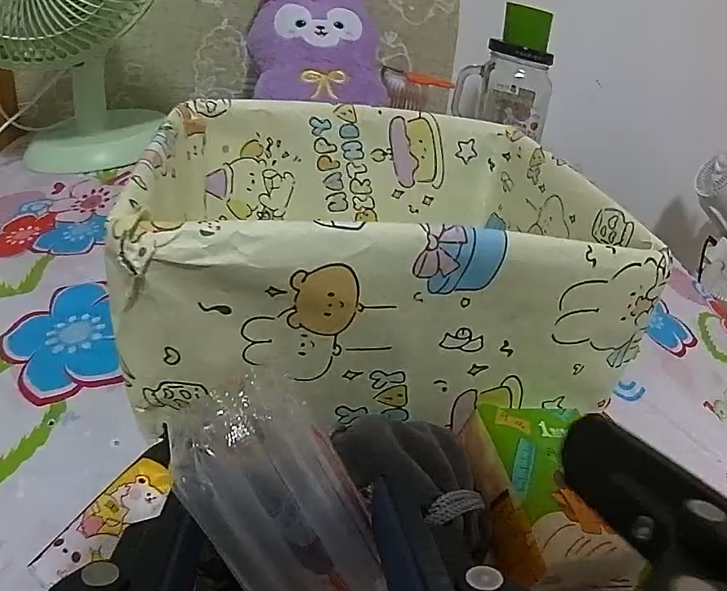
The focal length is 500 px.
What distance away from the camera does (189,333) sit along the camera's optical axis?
13.6 centimetres

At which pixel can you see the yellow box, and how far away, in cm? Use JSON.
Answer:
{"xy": [387, 287], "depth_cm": 14.1}

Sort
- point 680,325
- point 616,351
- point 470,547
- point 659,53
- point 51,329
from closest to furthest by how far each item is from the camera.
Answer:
1. point 470,547
2. point 616,351
3. point 51,329
4. point 680,325
5. point 659,53

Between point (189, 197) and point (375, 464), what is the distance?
0.160 metres

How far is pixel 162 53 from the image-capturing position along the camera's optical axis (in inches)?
20.60

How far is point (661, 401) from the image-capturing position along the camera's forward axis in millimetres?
246

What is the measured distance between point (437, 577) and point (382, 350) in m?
0.087

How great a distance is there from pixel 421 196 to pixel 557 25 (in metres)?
0.491

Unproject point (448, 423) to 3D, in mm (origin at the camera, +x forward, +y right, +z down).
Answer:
(186, 33, 48)

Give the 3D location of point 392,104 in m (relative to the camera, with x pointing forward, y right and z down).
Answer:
(0.539, 0.037, -0.215)

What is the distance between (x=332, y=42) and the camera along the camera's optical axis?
1.519 ft

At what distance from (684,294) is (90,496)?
43.8 cm

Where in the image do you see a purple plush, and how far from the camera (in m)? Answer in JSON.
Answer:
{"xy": [314, 46], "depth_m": 0.457}

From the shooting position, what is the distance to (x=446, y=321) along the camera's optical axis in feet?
0.507

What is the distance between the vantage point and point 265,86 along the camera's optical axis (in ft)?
1.530

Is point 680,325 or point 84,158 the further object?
point 84,158

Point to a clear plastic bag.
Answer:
(282, 515)

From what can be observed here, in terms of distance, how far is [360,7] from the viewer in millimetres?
495

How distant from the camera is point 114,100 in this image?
54.1 cm

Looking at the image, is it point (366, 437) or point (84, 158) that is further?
point (84, 158)
